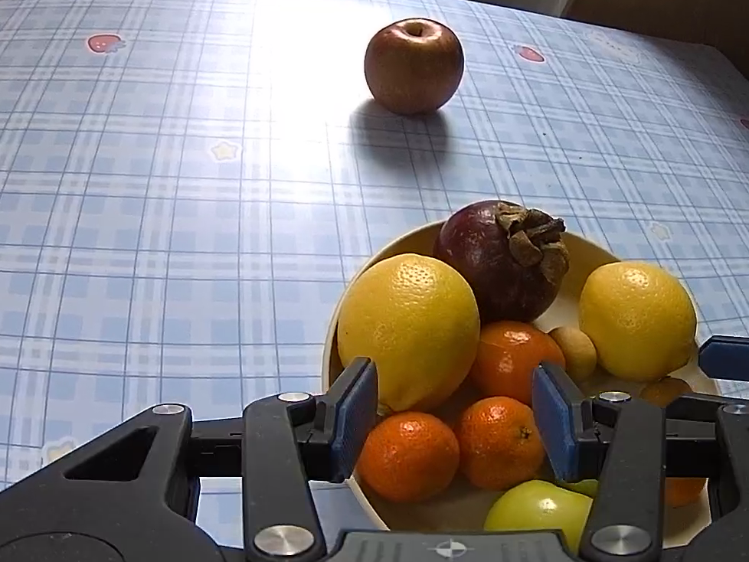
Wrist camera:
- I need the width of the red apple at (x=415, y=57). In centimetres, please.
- 6.2 cm
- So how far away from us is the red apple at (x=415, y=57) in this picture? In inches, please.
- 13.2 in
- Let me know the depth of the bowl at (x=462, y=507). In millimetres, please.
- 207 mm
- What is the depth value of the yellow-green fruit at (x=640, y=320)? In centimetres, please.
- 25.2 cm
